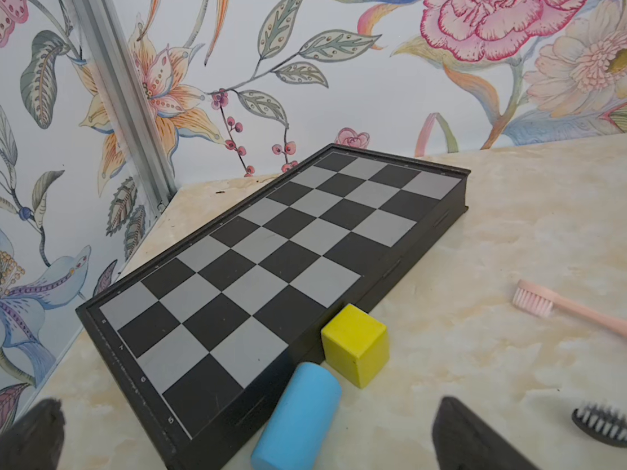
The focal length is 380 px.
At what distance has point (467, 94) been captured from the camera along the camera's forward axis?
46.1 centimetres

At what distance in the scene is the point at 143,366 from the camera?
22.9 cm

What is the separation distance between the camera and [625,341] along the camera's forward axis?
257 millimetres

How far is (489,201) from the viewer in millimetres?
384

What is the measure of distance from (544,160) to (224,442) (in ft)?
1.301

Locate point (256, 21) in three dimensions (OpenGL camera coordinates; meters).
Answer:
(-0.068, 0.234, -0.424)

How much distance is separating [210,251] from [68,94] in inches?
10.13

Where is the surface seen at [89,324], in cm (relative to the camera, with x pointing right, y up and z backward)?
(-16.7, -6.3, -26.3)

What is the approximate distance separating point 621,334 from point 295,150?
361 mm

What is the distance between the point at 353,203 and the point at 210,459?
214mm

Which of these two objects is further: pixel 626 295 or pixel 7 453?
pixel 626 295

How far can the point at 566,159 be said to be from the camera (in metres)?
0.421

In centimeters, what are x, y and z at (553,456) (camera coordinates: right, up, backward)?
(11.1, -9.8, -21.1)

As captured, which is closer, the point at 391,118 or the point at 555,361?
the point at 555,361

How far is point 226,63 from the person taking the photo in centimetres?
45.1

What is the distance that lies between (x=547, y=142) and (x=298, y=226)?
0.305 m

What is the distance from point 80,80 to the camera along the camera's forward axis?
0.401 m

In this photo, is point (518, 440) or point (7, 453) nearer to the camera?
point (7, 453)

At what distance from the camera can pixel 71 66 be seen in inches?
15.25

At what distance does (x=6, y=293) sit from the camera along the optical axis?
1.004 ft

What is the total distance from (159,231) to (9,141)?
17.3 centimetres

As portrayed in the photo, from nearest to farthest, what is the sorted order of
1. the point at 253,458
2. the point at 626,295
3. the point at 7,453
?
1. the point at 7,453
2. the point at 253,458
3. the point at 626,295

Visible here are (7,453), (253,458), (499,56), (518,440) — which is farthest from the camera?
(499,56)
